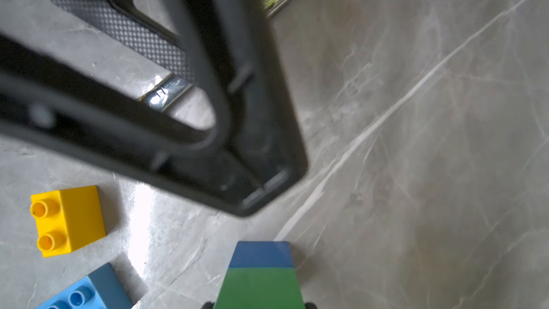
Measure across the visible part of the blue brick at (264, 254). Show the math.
Actual size ≈ 3.1 cm
Edge pixels: (233, 254), (290, 254)
Apparent size = 290 - 233 = 57 px
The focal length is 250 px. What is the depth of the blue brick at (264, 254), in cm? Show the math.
Distance = focal length * actual size / apparent size = 250 * 3.1 / 57 = 13.6 cm
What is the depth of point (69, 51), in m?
0.15
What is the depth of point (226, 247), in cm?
15.7
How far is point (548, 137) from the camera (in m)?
0.15
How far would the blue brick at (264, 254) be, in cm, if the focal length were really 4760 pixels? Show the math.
Distance = focal length * actual size / apparent size = 4760 * 3.1 / 57 = 258.9 cm
